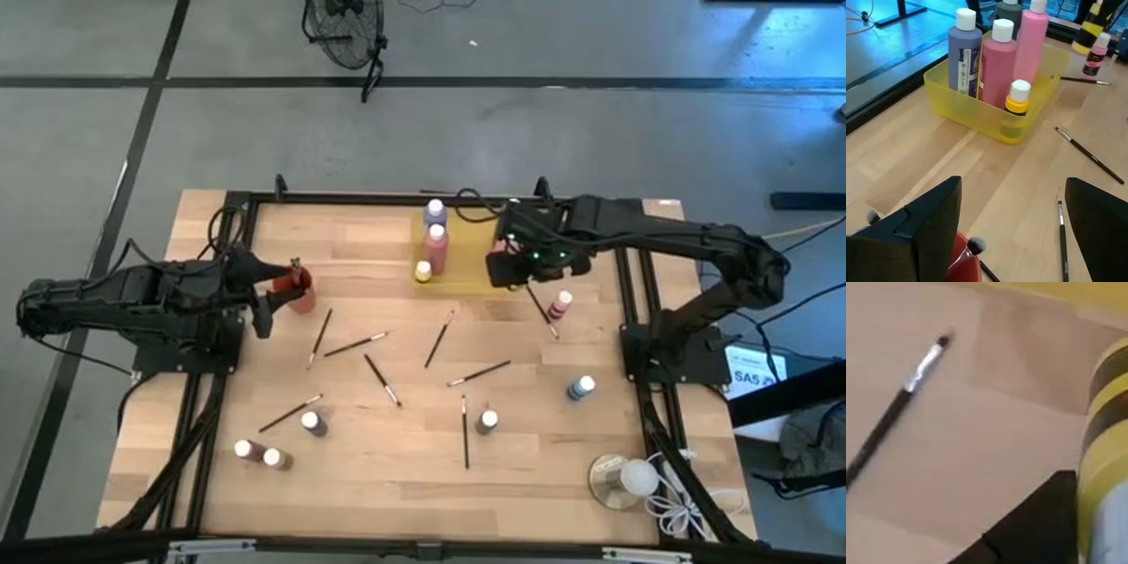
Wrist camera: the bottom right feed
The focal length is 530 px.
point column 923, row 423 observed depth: 30.2cm.
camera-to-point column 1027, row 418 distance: 27.8cm.
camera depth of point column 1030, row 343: 26.8cm.
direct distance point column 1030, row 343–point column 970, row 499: 9.4cm.
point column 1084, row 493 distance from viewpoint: 9.0cm.
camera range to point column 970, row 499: 30.2cm.
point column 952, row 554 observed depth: 31.5cm.
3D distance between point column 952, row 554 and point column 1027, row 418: 9.4cm.
